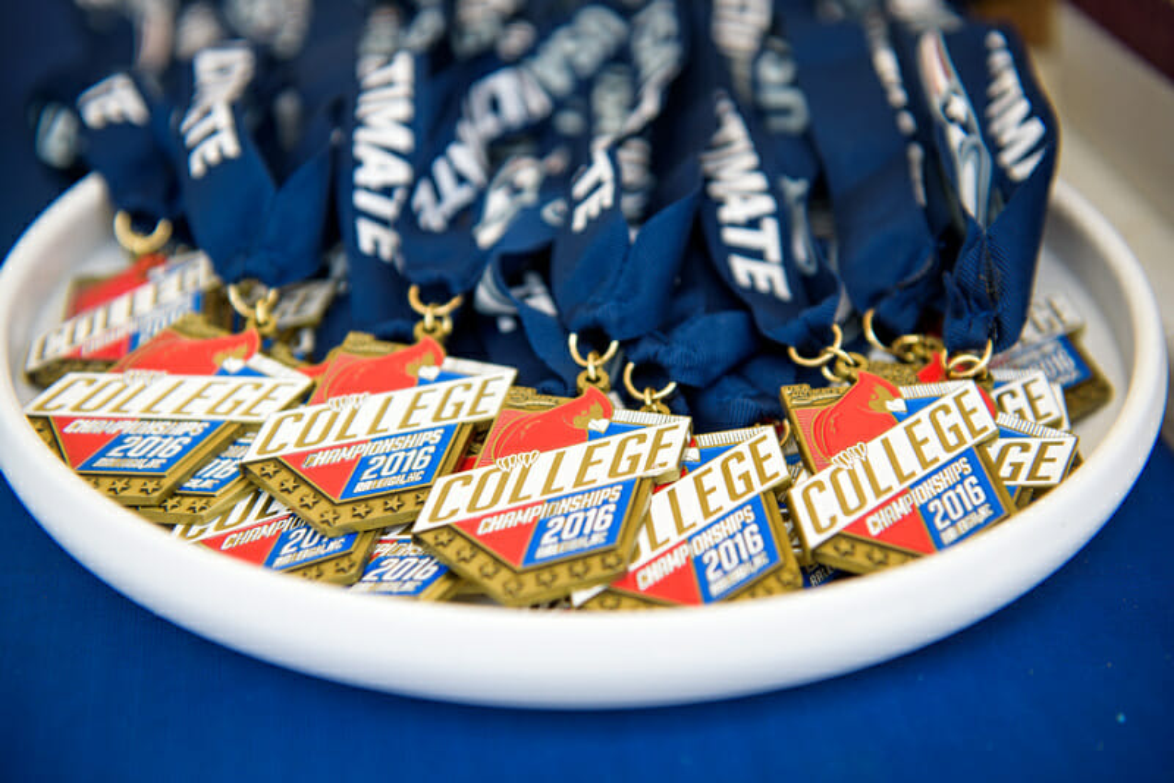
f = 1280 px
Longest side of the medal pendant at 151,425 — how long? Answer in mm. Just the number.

62

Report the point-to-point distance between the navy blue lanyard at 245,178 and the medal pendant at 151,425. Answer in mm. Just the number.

87

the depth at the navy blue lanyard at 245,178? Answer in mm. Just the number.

353

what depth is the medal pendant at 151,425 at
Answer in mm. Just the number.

297

